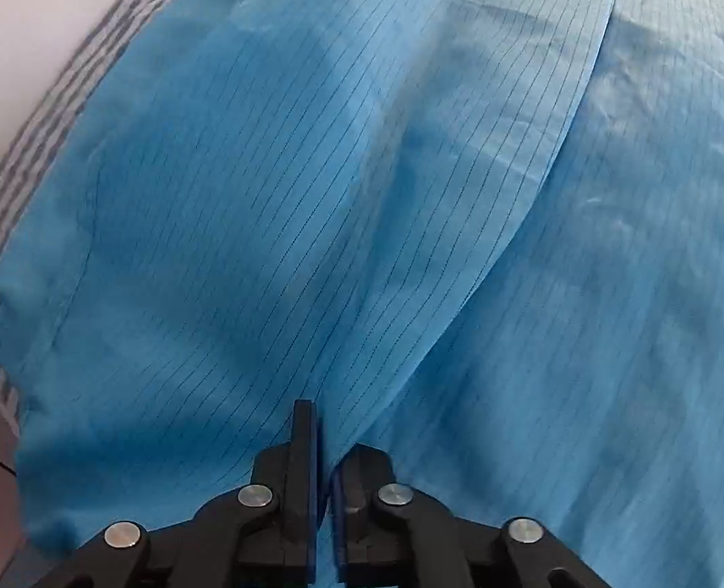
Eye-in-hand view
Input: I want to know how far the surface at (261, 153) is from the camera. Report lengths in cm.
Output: 16 cm.
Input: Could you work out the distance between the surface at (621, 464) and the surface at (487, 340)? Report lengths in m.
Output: 0.06 m.
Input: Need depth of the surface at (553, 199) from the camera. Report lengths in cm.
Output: 13 cm.
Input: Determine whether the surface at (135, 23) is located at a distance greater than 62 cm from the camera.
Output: No.
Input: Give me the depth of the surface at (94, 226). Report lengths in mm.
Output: 182 mm.
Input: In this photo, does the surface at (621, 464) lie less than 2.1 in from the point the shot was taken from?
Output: No.
